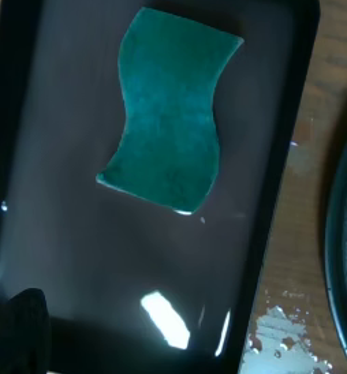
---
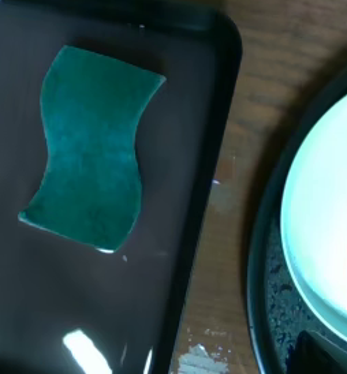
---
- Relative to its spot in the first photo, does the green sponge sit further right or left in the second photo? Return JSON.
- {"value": "left"}
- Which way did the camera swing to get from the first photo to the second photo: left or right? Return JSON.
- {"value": "right"}
